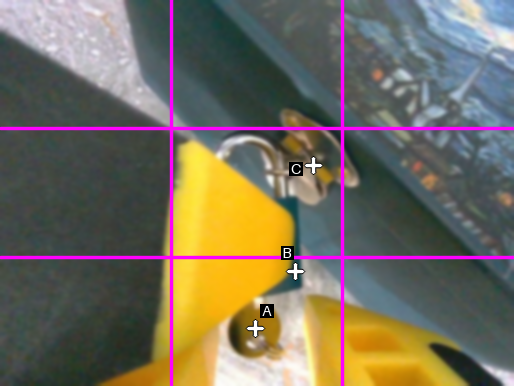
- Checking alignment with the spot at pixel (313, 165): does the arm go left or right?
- right
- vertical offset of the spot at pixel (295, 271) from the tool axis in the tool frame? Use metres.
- Target offset 0.019 m up.
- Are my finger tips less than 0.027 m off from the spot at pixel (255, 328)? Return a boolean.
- True
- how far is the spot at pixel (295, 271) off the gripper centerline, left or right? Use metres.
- For the spot at pixel (295, 271): 0.009 m to the right.
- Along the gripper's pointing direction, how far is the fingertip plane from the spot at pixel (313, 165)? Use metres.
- Still 0.013 m.
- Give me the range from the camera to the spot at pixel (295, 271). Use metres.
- The depth is 0.080 m.
